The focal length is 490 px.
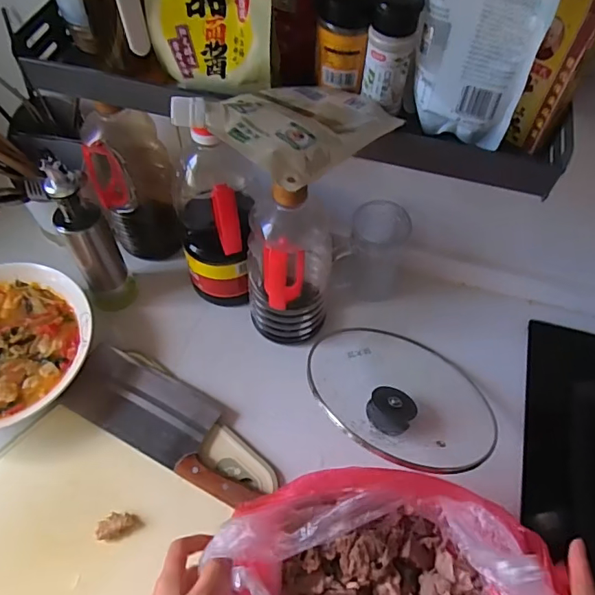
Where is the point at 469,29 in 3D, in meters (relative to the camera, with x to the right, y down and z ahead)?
(0.131, -0.203, 0.375)

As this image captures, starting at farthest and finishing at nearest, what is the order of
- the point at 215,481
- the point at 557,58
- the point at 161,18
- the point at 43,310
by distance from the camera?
the point at 43,310 > the point at 215,481 > the point at 161,18 > the point at 557,58

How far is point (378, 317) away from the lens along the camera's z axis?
68.3 centimetres

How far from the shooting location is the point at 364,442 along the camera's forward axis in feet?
1.571

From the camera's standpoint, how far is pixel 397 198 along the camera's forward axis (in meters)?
0.649

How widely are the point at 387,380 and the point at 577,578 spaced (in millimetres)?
284

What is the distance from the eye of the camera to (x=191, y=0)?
0.408 m

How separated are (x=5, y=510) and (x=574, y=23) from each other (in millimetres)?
699

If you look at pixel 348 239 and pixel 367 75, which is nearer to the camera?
pixel 367 75

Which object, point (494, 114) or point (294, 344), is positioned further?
point (294, 344)

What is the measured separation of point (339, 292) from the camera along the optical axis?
0.685 m

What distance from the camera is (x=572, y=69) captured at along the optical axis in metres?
0.373

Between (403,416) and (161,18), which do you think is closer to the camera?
(161,18)

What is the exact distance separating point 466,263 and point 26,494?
626 mm

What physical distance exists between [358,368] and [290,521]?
19.8cm

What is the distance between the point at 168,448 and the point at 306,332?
0.211 meters

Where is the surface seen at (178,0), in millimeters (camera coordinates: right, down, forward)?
(-99, -246, 409)

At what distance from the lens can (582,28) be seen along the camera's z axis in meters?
0.355

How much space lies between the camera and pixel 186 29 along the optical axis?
1.392ft

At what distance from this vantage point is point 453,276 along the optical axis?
2.334 feet

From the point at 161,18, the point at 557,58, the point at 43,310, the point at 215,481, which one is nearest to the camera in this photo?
the point at 557,58

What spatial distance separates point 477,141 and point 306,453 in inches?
15.16

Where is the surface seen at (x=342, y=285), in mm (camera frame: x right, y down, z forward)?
(63, -17, 686)
